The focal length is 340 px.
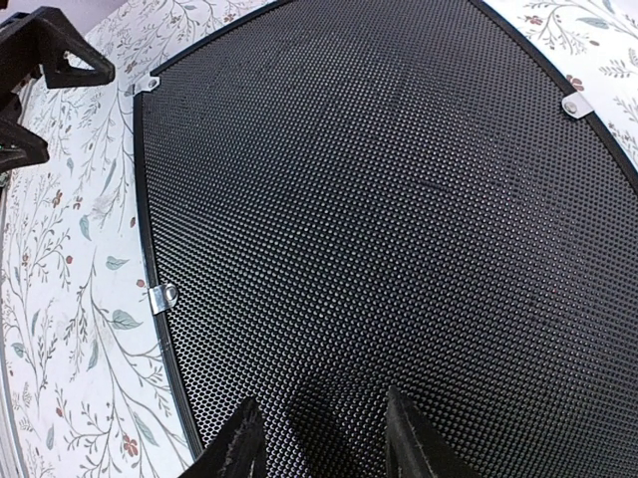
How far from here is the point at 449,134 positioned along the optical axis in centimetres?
15.2

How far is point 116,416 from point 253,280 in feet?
0.507

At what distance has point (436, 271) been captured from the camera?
13.5 centimetres

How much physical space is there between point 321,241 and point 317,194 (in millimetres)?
23

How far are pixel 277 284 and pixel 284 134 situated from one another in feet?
0.264

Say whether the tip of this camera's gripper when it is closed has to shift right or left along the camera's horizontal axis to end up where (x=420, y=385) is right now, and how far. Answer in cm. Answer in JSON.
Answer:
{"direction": "right", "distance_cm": 3.8}

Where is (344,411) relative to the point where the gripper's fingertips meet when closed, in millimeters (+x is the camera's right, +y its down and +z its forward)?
(8, 19, 33)

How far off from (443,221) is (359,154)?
0.052 m

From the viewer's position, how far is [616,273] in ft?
0.356

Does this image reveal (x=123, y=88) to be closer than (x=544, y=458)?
No

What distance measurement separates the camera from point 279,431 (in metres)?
0.129

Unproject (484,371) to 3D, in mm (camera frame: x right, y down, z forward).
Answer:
(65, 53, 116)

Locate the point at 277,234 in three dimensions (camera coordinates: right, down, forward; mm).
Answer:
(-20, -1, 160)

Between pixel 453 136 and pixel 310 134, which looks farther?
pixel 310 134

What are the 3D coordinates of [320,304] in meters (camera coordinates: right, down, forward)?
(0.000, 0.029, 0.144)

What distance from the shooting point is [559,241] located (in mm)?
122

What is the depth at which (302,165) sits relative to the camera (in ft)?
0.551

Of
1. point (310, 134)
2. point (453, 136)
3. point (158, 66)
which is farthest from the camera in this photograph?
point (158, 66)

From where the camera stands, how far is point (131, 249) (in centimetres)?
21.9

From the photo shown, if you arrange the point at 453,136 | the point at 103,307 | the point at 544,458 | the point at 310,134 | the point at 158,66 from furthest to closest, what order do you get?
the point at 158,66
the point at 103,307
the point at 310,134
the point at 453,136
the point at 544,458

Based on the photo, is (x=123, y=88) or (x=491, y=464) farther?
(x=123, y=88)

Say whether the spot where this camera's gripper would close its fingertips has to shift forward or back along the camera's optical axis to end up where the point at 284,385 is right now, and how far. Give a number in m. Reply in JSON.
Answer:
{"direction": "forward", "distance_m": 0.043}

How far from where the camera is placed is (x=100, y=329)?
0.207m

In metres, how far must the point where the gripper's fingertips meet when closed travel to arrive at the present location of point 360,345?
0.044

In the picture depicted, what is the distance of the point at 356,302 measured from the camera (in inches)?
5.51

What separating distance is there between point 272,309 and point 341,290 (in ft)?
0.106

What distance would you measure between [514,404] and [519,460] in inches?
0.98
